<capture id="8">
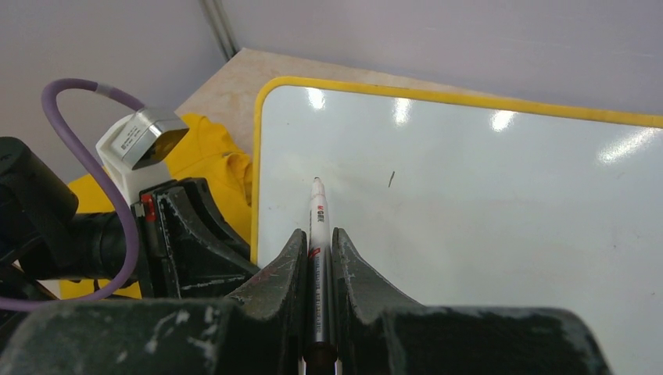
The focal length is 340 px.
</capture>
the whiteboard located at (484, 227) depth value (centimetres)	20
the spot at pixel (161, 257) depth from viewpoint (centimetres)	25
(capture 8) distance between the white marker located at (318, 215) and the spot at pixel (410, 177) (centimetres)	8
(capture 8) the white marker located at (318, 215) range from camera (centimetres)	16
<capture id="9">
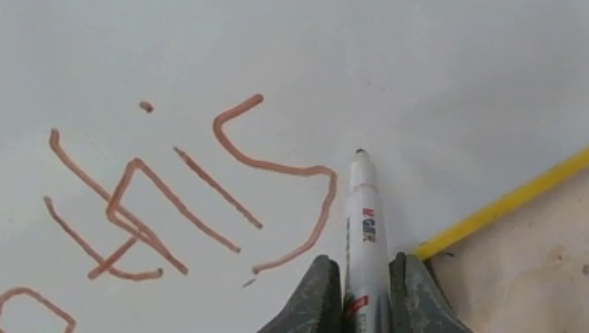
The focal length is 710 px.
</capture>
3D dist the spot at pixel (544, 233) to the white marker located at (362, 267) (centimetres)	14
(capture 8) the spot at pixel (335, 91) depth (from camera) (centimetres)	21
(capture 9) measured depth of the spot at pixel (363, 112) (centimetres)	23
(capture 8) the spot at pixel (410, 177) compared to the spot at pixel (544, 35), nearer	spot at pixel (410, 177)
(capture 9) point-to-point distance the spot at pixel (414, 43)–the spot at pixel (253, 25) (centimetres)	5
